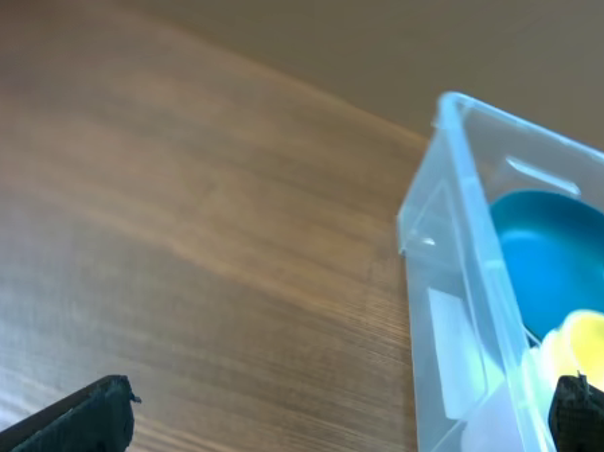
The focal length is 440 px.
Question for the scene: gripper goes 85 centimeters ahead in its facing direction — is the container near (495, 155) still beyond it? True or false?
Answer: False
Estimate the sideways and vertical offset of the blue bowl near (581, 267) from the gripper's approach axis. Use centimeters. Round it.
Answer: 23 centimeters to the right and 14 centimeters down
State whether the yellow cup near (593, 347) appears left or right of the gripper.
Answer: Right
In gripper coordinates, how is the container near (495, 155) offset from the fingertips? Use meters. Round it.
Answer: 0.15 meters to the right, 0.04 meters down and 0.36 meters forward
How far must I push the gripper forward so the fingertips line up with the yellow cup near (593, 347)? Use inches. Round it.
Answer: Around 5 inches
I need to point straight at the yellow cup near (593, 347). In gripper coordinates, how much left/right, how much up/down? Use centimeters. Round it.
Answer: 14 centimeters to the right and 9 centimeters down
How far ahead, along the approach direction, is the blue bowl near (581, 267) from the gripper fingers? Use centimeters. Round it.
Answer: Around 31 centimeters
